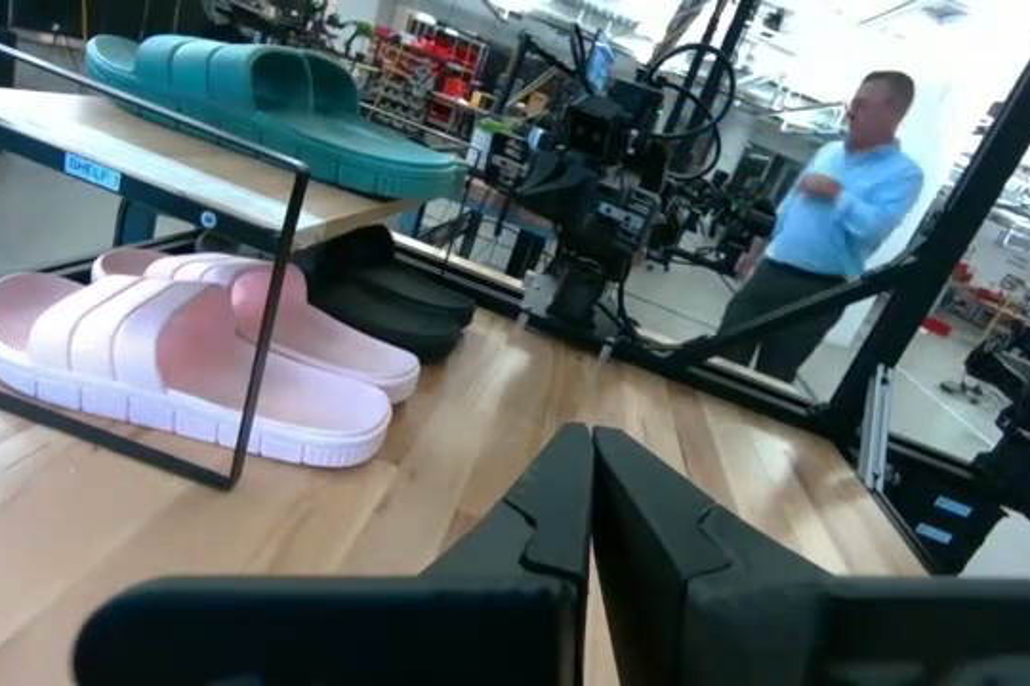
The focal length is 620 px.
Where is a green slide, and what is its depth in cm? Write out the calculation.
Location: (266, 92)
Edge pixels: (147, 38), (459, 180)
Size in pixels = √((459 − 147)² + (180 − 38)²) = 343 px
Actual size ≈ 21.5 cm
Depth = focal length × actual size / size in pixels = 620 × 21.5 / 343 = 38.9 cm
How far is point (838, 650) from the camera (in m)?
0.034
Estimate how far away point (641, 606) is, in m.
0.072
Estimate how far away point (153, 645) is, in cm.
3.4
